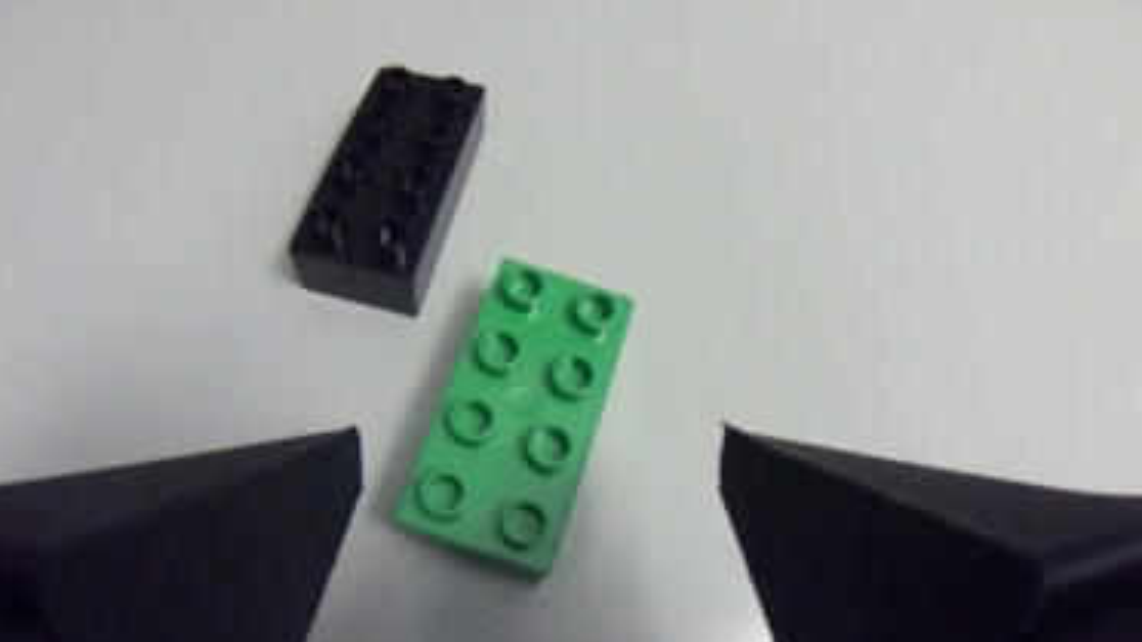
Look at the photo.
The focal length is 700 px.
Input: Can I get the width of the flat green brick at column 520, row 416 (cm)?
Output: 3.1 centimetres
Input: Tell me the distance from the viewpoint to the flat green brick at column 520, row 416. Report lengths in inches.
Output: 5.4 inches
